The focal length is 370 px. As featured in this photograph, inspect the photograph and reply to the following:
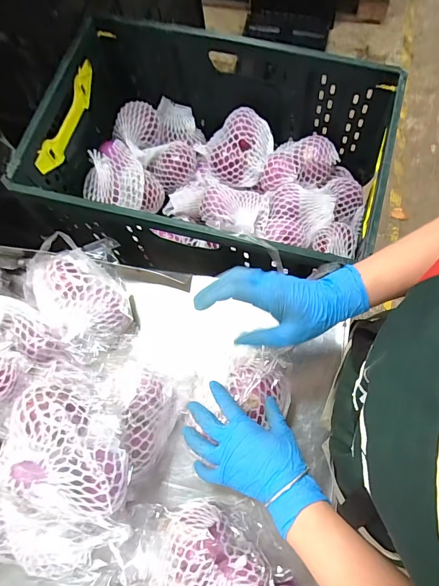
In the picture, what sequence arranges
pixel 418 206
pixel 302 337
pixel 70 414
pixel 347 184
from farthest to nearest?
pixel 418 206, pixel 347 184, pixel 70 414, pixel 302 337

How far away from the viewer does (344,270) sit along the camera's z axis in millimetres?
413

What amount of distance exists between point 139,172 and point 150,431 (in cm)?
55.9

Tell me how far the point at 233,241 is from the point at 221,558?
1.422 feet

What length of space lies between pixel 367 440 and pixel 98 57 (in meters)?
0.857

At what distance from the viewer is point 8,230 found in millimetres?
1244

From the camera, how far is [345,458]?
0.381 meters

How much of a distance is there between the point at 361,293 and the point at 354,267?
0.126 ft

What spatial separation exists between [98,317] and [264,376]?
0.247 metres

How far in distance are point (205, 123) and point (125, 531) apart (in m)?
0.821

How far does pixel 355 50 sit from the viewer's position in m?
1.556

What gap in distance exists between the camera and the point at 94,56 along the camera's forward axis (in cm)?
81.7

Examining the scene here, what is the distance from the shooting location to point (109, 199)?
81.9cm

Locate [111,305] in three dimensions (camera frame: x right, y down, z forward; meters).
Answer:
(-0.151, 0.023, 0.546)

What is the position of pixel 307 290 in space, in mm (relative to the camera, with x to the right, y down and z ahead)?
(97, 0, 397)

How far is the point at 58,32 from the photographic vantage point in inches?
30.14

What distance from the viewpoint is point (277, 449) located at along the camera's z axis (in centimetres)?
38.0

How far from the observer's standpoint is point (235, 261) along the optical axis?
2.113 ft

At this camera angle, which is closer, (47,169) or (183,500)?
(183,500)

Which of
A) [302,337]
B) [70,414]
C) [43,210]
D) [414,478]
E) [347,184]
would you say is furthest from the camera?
[347,184]

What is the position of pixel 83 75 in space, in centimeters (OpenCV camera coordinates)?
(-24.3, -38.7, 78.1)

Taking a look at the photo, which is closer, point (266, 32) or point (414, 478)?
point (414, 478)

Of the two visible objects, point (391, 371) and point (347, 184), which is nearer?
point (391, 371)
